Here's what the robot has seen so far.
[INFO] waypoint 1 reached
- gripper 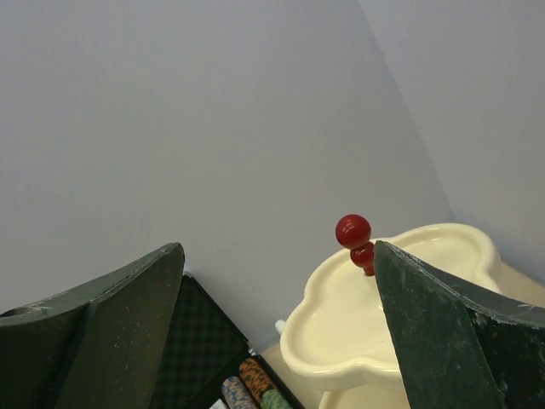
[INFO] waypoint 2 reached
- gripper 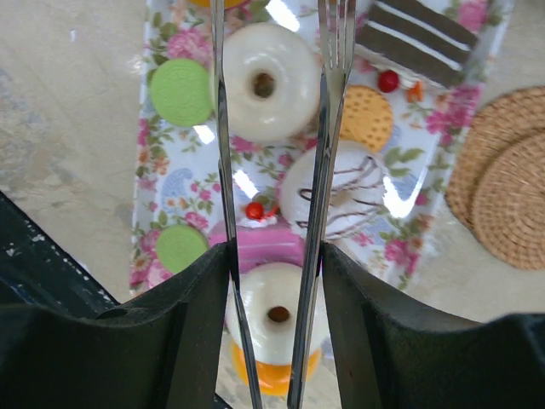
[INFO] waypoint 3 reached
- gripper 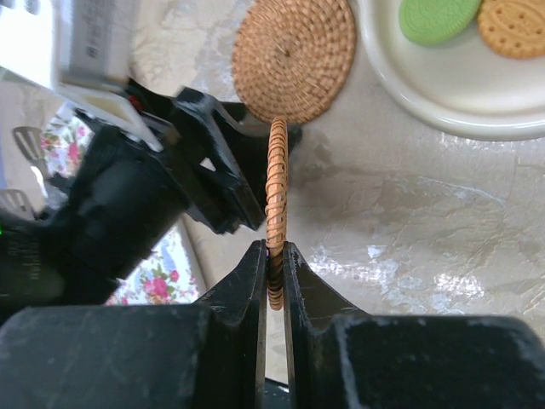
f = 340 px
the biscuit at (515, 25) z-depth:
165mm
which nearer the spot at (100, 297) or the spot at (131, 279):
The spot at (100, 297)
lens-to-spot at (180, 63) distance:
319mm
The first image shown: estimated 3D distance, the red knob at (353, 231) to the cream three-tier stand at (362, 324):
79mm
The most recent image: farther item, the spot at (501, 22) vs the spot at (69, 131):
The spot at (69, 131)
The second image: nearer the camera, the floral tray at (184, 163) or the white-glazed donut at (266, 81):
The white-glazed donut
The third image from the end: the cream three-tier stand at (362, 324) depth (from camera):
276mm
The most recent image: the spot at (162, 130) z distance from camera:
152mm
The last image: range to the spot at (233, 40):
282mm
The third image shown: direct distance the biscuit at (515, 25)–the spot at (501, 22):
6mm
